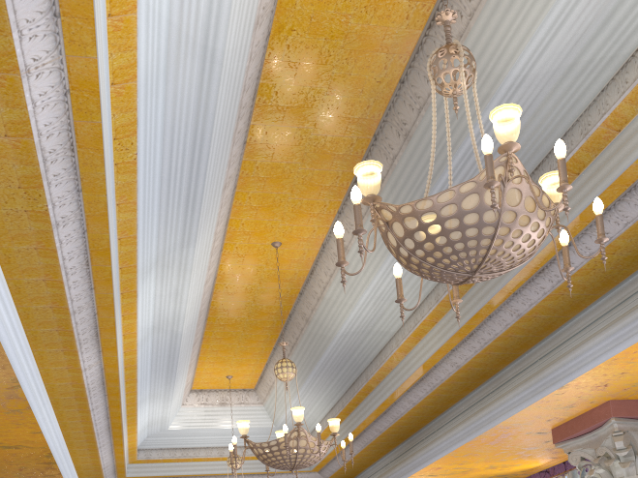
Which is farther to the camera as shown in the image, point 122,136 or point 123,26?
point 122,136

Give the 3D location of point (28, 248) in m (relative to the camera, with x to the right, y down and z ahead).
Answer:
(-1.66, 0.06, 5.00)

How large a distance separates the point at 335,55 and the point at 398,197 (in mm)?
1269

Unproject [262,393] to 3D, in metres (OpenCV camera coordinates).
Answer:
(-0.80, 2.08, 11.62)

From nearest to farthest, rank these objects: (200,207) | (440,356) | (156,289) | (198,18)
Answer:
(198,18), (200,207), (156,289), (440,356)

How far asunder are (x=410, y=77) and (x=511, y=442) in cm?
421

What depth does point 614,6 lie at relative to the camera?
15.1 feet

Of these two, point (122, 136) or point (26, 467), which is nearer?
point (122, 136)

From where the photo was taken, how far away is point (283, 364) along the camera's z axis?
724 centimetres

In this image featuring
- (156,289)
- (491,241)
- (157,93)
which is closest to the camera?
(491,241)

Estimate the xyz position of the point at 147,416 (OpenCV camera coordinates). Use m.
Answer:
(-2.26, 2.24, 10.79)

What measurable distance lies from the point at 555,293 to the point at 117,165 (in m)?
3.22

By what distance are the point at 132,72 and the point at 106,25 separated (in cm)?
34

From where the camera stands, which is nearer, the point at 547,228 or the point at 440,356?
the point at 547,228

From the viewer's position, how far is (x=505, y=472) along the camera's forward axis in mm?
10100

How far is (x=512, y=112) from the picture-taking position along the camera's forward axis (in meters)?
3.22

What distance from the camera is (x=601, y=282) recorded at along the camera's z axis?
6113 mm

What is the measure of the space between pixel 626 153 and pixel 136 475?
9060 millimetres

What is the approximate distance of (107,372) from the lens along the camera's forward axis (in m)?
7.41

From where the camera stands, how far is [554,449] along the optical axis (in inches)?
351

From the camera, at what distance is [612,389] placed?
6.71 metres

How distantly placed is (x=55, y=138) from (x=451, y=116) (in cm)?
250

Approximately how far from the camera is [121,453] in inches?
408
